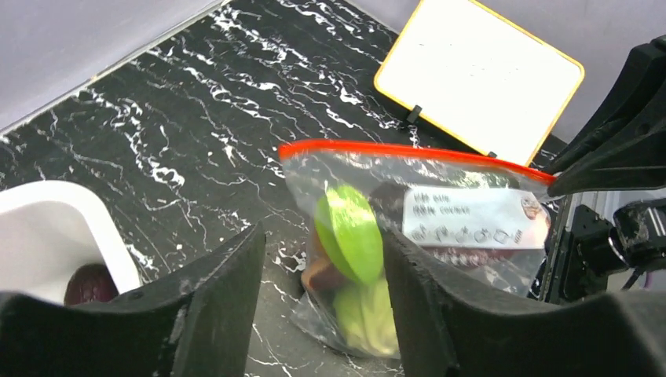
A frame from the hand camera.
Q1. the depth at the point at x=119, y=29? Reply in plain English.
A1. Approximately 48.1 centimeters.

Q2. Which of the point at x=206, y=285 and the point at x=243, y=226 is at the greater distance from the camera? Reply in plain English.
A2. The farther one is the point at x=243, y=226.

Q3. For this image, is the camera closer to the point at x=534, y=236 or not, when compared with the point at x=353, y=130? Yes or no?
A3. Yes.

